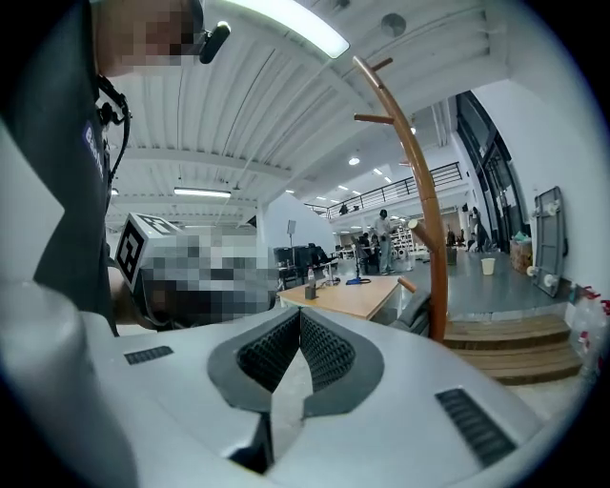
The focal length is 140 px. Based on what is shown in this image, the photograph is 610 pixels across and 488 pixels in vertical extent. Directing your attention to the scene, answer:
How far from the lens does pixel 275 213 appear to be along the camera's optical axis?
14.479ft

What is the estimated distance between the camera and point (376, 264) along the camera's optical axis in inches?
157.99

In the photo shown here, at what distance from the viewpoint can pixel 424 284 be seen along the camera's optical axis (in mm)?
2059

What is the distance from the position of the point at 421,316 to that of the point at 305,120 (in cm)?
229.7

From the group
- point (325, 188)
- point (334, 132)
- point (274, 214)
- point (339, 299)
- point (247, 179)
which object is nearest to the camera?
point (339, 299)

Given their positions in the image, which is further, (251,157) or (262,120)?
(251,157)

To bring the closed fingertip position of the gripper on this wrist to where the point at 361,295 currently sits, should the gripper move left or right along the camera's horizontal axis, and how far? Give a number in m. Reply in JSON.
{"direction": "right", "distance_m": 0.460}

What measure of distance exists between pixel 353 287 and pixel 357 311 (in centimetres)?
55.3

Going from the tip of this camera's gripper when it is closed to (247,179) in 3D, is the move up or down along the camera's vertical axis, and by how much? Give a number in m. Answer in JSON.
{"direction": "up", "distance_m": 1.426}

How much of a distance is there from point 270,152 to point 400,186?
616.6 cm

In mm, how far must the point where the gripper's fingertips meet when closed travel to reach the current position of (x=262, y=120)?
2228

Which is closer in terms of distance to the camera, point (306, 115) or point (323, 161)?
point (306, 115)

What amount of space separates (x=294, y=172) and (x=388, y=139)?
4.562m

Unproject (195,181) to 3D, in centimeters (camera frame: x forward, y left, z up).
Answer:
(255.2, 238.2, 128.8)

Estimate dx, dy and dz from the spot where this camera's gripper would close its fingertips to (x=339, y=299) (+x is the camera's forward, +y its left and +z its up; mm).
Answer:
(977, -278, -416)

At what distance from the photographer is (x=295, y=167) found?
8.785 ft

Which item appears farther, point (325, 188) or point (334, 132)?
point (325, 188)

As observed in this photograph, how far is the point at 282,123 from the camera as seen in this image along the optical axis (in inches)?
64.33

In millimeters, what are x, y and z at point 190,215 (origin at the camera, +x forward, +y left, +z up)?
(4046, 3881, 840)

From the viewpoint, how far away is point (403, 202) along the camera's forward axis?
5.517 metres

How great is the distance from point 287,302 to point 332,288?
479mm

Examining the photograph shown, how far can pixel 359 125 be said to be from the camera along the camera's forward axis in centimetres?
156.3

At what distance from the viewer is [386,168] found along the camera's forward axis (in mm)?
6093

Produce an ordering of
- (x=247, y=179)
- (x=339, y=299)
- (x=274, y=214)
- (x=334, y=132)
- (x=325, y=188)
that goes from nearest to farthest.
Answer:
(x=339, y=299) < (x=334, y=132) < (x=247, y=179) < (x=274, y=214) < (x=325, y=188)

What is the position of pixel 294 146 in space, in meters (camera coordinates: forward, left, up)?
(2.150, 0.196, 1.581)

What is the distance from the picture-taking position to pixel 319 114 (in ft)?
5.071

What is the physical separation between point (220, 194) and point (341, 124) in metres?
2.628
